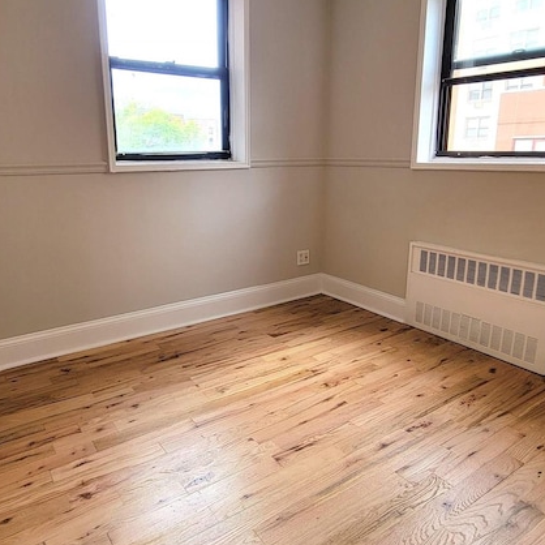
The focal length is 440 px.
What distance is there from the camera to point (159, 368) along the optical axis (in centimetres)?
252

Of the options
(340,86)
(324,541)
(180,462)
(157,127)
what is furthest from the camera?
(340,86)

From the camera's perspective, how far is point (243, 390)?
2.31 meters

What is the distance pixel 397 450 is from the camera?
189cm

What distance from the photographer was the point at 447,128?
9.34 ft

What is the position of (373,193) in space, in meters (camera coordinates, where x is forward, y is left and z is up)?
(3.25, -0.74, 0.59)

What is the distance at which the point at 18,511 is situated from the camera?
155cm

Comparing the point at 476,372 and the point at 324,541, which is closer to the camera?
the point at 324,541

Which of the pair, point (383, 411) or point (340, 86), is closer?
point (383, 411)

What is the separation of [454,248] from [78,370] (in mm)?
2348

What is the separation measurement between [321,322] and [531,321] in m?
1.29

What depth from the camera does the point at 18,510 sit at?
1.55 meters

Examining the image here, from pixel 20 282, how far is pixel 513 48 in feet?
10.0

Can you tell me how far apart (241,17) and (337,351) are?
2.28 metres

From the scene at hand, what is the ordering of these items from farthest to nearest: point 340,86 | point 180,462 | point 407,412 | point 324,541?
1. point 340,86
2. point 407,412
3. point 180,462
4. point 324,541

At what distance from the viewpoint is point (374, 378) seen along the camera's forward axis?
2440mm

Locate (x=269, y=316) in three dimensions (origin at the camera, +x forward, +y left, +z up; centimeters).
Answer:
(332, 3, -32)

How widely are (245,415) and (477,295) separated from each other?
1.56 metres

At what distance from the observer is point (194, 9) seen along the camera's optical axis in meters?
2.82

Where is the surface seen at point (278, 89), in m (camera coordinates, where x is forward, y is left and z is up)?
(3.16, -0.04, 1.34)

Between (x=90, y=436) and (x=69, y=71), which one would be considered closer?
(x=90, y=436)

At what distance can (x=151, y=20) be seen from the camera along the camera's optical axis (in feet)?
8.72

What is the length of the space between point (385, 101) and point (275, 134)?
0.80 m
